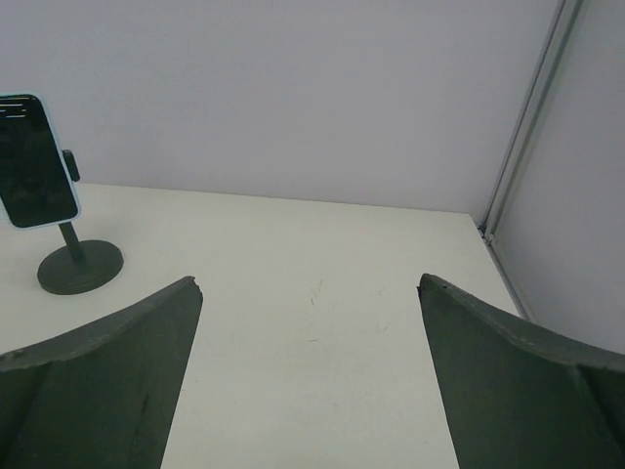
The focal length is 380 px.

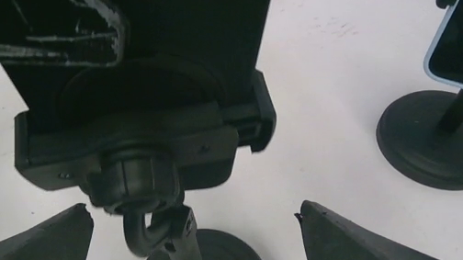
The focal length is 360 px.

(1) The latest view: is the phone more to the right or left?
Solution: right
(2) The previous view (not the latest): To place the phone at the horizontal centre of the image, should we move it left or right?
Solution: right
